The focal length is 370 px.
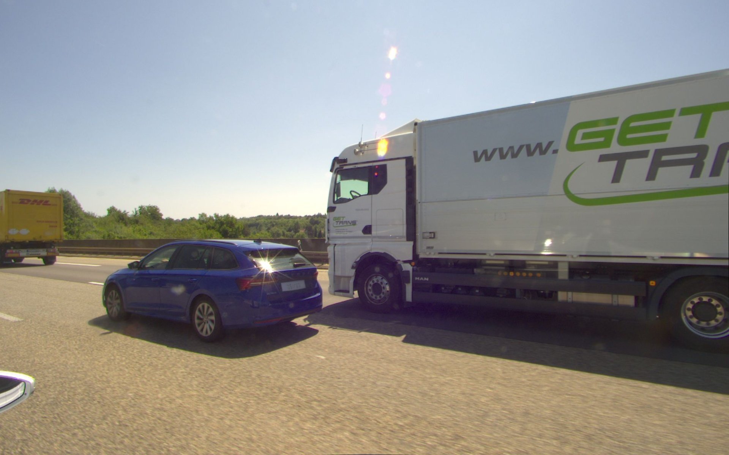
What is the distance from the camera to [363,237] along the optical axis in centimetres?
775

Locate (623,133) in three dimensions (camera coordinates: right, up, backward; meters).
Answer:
(3.79, 1.43, -5.48)

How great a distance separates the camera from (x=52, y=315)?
7.23 m

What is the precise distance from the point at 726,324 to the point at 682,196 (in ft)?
5.81

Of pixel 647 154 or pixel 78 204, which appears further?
pixel 78 204

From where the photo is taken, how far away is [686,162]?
505cm

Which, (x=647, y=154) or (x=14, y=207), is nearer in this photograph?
(x=647, y=154)

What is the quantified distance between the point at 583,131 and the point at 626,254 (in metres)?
1.89

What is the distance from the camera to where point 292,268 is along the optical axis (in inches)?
211

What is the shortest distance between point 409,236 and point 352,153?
7.43ft

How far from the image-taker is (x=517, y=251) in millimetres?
6149

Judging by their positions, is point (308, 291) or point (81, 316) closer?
point (308, 291)

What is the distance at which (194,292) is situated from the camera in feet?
18.1

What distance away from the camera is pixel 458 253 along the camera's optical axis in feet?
21.8

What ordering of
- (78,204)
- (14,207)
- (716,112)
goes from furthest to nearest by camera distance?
(78,204) → (14,207) → (716,112)

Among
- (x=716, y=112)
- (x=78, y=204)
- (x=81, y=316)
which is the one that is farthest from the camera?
(x=78, y=204)

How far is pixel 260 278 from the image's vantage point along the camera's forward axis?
504 centimetres

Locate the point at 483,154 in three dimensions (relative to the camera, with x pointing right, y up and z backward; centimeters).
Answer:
(206, 134, -648)

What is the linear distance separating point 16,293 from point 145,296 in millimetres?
6913

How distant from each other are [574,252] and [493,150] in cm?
205

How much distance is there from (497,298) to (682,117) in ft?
12.4

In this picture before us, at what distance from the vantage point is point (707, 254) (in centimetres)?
492

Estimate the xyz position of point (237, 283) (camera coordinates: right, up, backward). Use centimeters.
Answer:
(-175, -64, -512)
